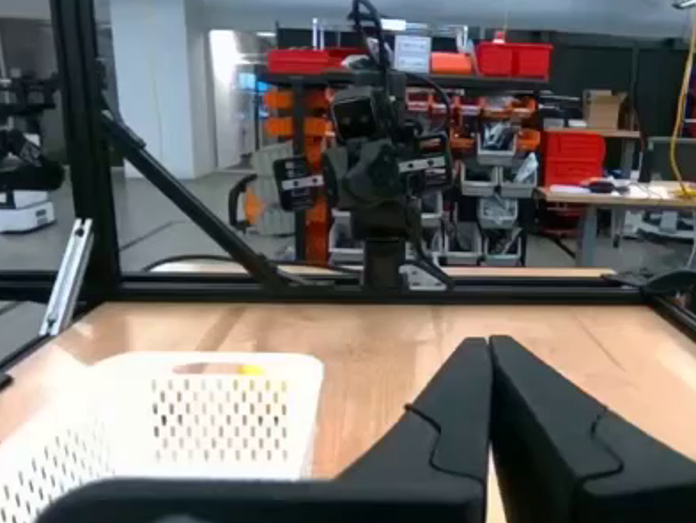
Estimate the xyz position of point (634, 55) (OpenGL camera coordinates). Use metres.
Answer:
(1.850, 1.331, -3.471)

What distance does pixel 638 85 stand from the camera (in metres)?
3.477

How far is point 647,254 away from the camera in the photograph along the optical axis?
10.825 ft

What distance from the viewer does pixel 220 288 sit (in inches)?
30.33

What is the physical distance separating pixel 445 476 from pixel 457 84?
2209 millimetres

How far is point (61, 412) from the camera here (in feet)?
1.204

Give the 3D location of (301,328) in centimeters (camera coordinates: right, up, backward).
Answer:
(-5.0, -7.7, -67.5)

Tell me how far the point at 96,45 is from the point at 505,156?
170.6 centimetres

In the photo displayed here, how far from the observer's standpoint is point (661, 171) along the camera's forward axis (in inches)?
104.68

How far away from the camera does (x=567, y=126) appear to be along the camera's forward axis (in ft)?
8.111

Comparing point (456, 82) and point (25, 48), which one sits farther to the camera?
point (25, 48)

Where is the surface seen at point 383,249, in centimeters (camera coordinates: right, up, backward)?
(4.9, 1.6, -75.0)

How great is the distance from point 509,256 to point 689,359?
1.746 metres

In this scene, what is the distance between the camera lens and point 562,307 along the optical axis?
0.734m

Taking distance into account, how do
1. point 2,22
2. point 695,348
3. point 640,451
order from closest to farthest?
point 640,451, point 695,348, point 2,22

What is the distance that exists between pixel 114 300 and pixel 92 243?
77mm

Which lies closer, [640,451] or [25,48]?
[640,451]

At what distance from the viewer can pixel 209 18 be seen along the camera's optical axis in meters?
4.921

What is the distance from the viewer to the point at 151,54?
16.285 feet

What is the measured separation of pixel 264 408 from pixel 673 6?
5.142 metres

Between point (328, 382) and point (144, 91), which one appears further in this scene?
point (144, 91)

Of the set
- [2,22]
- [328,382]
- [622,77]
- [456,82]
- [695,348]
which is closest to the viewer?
[328,382]

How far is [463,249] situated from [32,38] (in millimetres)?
3895
